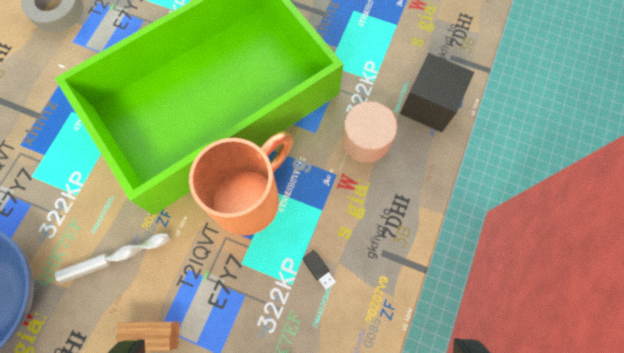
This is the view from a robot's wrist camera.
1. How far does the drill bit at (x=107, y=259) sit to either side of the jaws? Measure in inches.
Left by 7.4 inches
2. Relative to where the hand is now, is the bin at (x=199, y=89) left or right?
Left
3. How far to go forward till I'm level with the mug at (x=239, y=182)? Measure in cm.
34.6 centimetres
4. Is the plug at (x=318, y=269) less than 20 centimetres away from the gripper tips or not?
No
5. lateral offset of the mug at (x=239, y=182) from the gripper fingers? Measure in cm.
Left by 6.5 centimetres
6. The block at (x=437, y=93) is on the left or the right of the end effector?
Right
